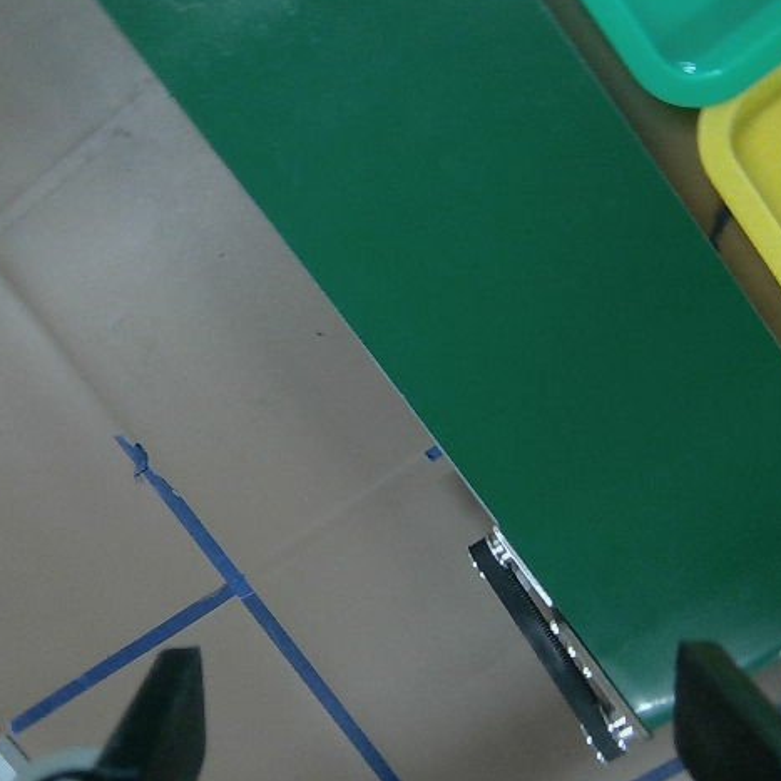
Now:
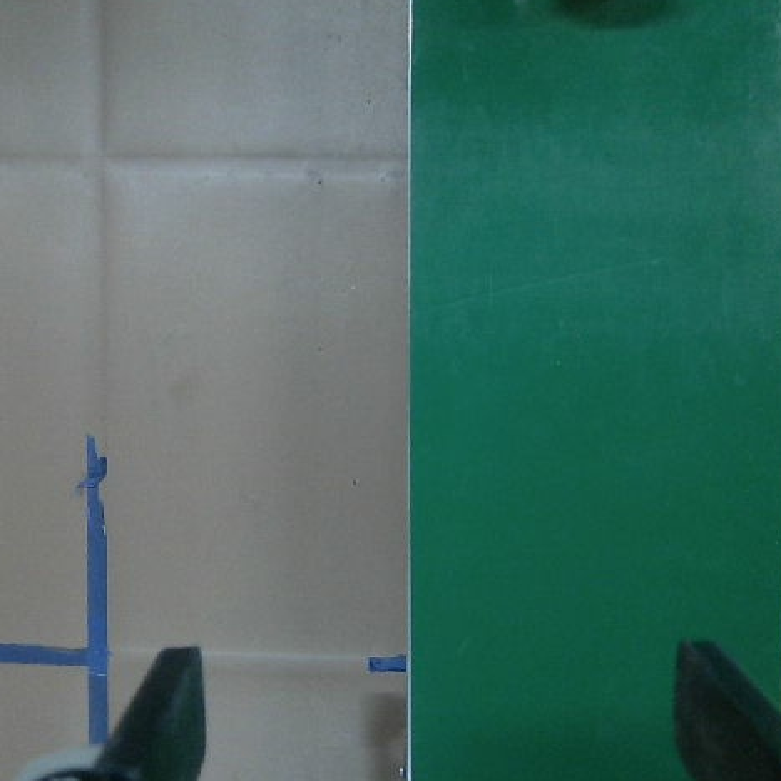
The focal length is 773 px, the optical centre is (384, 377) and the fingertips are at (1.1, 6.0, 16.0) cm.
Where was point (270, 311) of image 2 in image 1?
[167, 255]
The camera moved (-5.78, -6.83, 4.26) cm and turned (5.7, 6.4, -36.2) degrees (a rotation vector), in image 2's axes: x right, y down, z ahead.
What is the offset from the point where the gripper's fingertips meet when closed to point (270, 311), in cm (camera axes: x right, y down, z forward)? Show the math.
Same point in image 1: (167, 255)
Lens distortion: small
Without the rotation = (167, 255) rotated by (-5.7, -6.4, 36.2) degrees = (175, 193)
Shift in y = 193 - 311 = -118 px
Pixels from centre = 193 - 377 = -184 px
Depth = (focal length * move down - pixels from centre * move ahead) / shift = (773 * (-6.83) - (-184) * 4.26) / (-118) = (-5279.59 - (-783.84)) / (-118) = -4495.75 / (-118) = 38.1 cm
Right of the camera = (x - centre x) * depth / focal length = (270 - 384) * 38.1 / 773 = -5.6 cm
Down from the camera = (y - centre y) * depth / focal length = (311 - 377) * 38.1 / 773 = -3.3 cm
Offset = (right, down, depth) - fingertips = (-5.6, -3.3, 38.1) - (1.1, 6.0, 16.0) = (-6.7, -9.3, 22.1) cm
Would the fingertips close on that exact spot? no
